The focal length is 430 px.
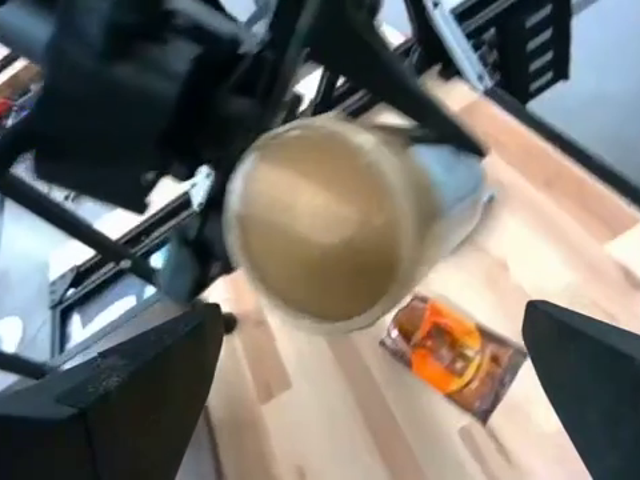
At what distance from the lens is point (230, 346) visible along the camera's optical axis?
559 mm

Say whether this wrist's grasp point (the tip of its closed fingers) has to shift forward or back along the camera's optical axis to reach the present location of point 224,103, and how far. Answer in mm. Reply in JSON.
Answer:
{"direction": "forward", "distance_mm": 48}

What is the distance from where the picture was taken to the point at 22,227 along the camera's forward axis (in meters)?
2.83

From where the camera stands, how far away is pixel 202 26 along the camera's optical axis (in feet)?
0.48

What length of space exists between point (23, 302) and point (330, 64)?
108.53 inches

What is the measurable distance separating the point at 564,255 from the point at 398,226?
40.6cm

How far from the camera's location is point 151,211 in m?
0.78

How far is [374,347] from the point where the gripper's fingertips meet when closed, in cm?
38.0

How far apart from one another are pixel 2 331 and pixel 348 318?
2739mm

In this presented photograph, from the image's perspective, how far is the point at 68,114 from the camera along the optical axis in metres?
0.11

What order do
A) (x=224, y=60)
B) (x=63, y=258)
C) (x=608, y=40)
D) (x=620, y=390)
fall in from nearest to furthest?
(x=620, y=390) < (x=224, y=60) < (x=63, y=258) < (x=608, y=40)

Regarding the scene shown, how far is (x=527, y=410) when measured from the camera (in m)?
0.38

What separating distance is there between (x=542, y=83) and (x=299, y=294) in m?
0.83

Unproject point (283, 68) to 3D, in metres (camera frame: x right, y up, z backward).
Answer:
(-0.013, 0.062, -0.158)

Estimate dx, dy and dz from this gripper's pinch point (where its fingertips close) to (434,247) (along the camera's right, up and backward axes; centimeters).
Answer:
(1.6, 1.8, -0.4)

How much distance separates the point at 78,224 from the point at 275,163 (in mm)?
349

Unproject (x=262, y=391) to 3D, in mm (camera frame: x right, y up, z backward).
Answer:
(-67, -177, -504)

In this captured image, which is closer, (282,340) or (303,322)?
(303,322)

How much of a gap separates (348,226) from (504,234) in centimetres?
41.9

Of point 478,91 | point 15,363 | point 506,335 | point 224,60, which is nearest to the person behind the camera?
point 224,60

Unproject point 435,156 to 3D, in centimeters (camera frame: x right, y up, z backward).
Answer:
(3.6, 2.6, -13.4)

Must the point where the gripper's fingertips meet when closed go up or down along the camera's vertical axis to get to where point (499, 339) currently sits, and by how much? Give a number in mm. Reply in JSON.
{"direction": "down", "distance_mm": 78}

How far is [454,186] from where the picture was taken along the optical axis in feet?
0.44

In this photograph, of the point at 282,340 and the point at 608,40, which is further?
the point at 608,40

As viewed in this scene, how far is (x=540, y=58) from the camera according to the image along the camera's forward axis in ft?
2.40

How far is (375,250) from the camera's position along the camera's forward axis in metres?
0.11
